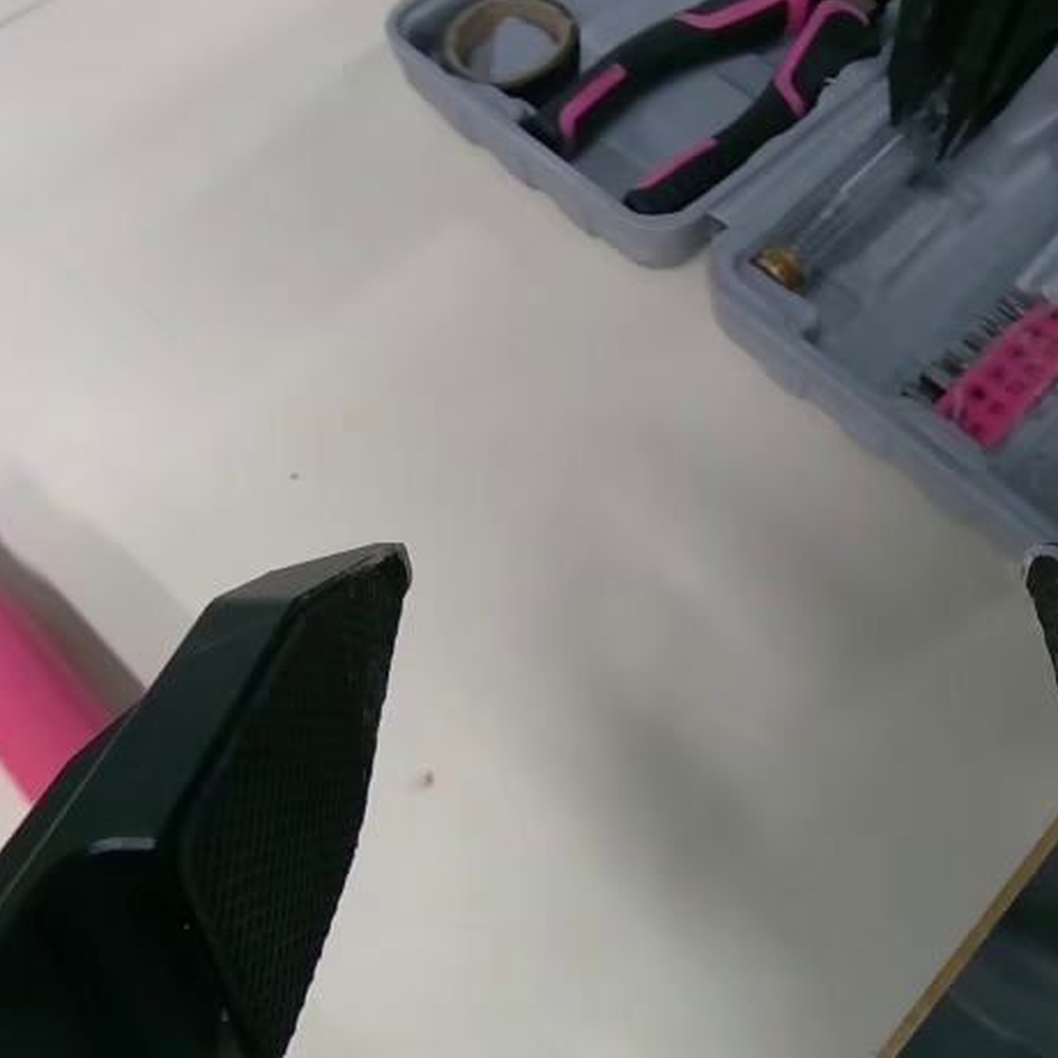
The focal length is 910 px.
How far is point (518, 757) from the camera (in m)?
0.199
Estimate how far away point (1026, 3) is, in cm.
22.0
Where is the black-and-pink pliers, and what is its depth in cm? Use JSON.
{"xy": [829, 5], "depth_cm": 26.9}
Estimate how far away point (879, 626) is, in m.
0.210
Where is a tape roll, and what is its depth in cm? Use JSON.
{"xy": [477, 24], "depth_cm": 27.9}
